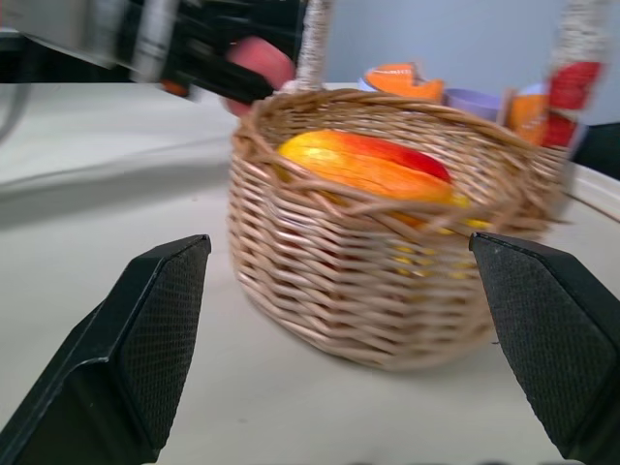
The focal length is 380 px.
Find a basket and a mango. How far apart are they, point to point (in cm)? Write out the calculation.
Basket: at (387, 262), depth ~ 16.9 cm
Mango: at (363, 163), depth ~ 21.7 cm
Gap across the image ~ 5.2 cm
Depth gap = 21.7 - 16.9 = 4.8 cm
Distance = sqrt(gap across the image**2 + depth gap**2) = sqrt(5.2**2 + 4.8**2) = 7.1 cm
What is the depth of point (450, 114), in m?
0.292
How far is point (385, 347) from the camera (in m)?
0.195
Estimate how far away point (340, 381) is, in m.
0.193
